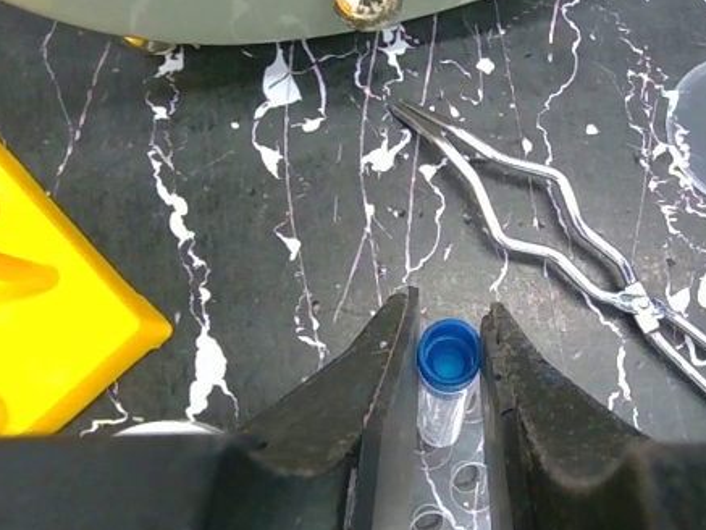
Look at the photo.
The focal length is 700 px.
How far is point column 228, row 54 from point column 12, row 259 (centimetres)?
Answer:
~10.8 centimetres
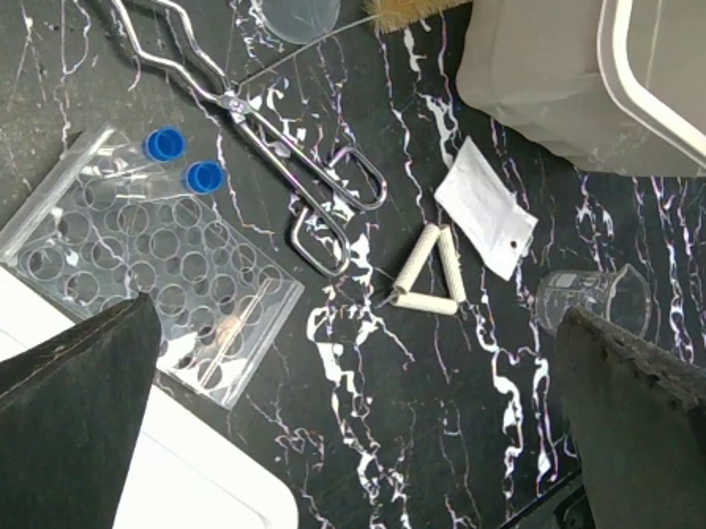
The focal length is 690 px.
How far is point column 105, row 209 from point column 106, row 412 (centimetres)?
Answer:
~22.4 centimetres
